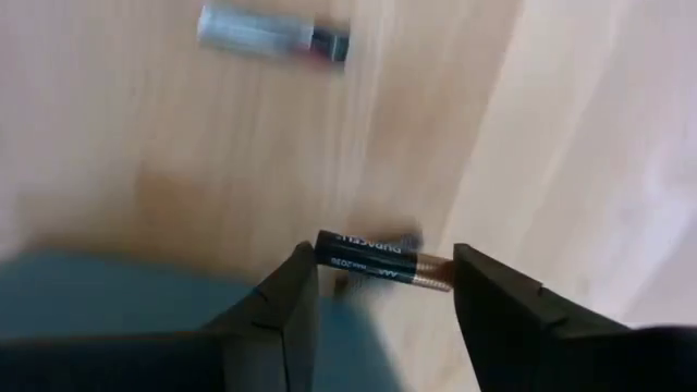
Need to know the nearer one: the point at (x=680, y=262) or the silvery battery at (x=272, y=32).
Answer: the silvery battery at (x=272, y=32)
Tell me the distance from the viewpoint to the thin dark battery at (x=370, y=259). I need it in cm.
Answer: 9.3 cm
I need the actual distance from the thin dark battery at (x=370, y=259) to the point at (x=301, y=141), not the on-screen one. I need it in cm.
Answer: 6.9 cm
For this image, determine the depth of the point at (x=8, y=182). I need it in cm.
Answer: 13.8 cm
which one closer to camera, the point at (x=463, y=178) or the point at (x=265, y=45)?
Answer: the point at (x=265, y=45)
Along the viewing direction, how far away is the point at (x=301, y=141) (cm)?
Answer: 14.3 cm
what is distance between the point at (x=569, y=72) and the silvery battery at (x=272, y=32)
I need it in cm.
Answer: 11.8 cm
